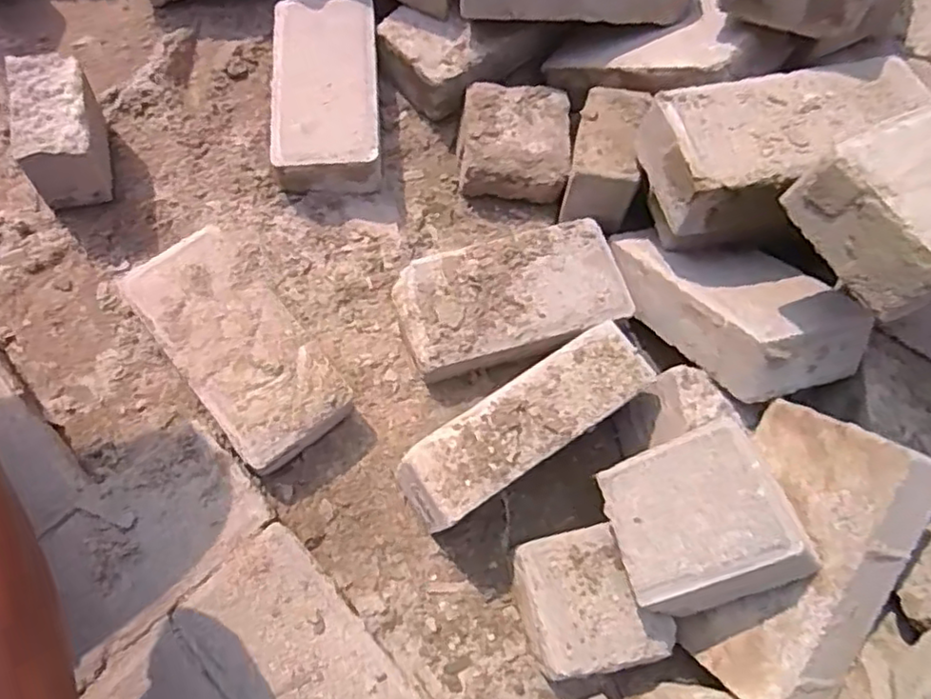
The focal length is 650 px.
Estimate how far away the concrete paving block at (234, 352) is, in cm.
57.9
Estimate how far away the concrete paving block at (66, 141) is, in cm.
62.1
